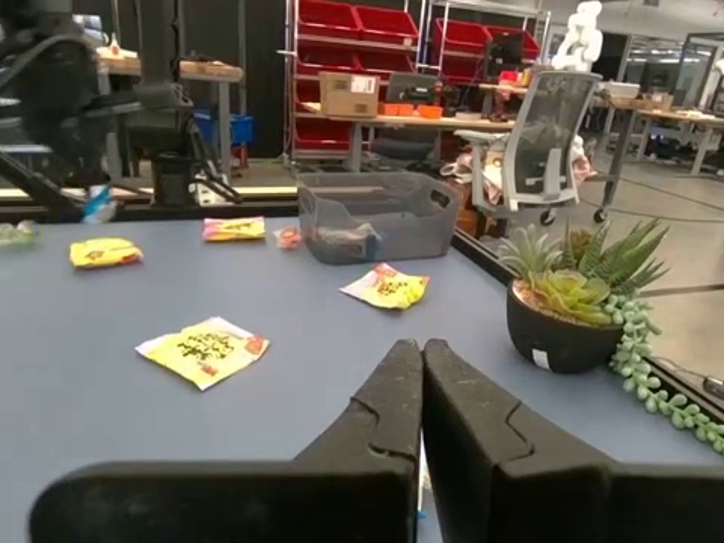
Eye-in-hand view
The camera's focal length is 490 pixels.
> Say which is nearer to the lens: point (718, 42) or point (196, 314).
point (196, 314)
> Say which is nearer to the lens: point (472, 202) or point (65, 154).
point (65, 154)
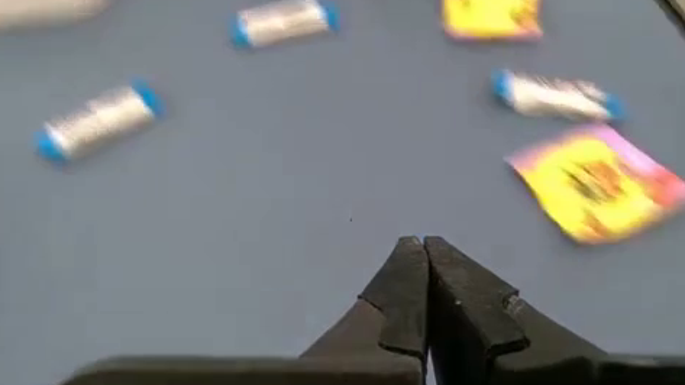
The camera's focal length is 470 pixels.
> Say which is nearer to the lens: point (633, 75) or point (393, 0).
point (633, 75)
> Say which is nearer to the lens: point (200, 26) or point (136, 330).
point (136, 330)
